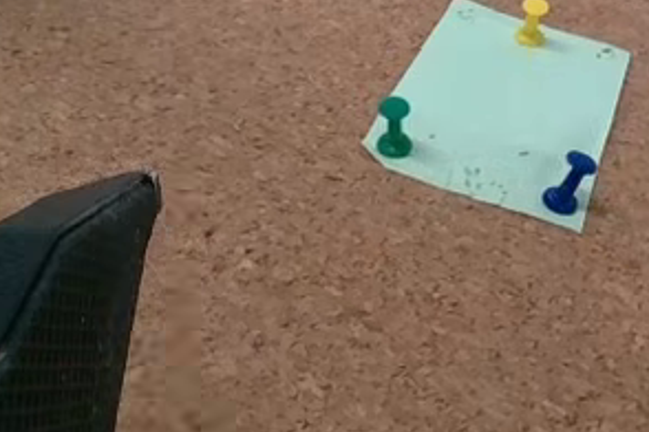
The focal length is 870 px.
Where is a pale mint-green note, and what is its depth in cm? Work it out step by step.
Pixel: (506, 113)
Edges: (403, 78), (605, 142)
Size in pixels = √((605 - 403)² + (142 - 78)²) = 212 px
Actual size ≈ 4.9 cm
Distance from the camera = focal length · actual size / size in pixels = 870 · 4.9 / 212 = 20.1 cm
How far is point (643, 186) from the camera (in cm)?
18.7
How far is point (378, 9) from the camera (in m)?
0.233
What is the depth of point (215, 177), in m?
0.176
